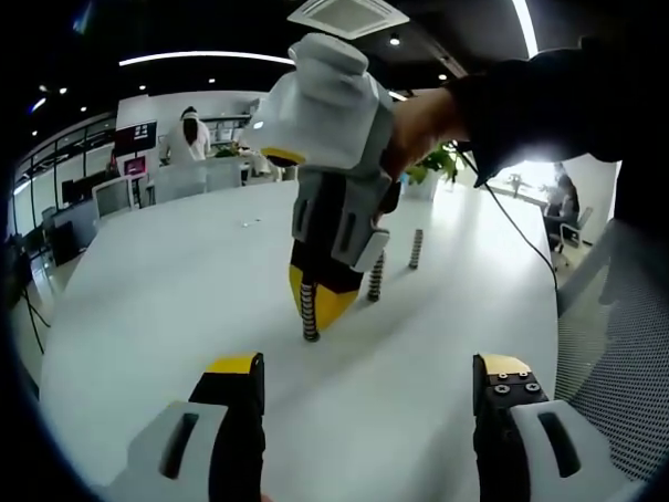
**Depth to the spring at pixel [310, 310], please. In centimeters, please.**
18.3

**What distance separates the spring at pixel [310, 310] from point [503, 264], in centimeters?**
38.9

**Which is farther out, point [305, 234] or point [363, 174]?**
point [305, 234]

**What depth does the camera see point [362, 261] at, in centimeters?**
15.2

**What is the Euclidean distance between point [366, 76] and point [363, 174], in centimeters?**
6.1

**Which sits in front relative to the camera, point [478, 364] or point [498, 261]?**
point [478, 364]

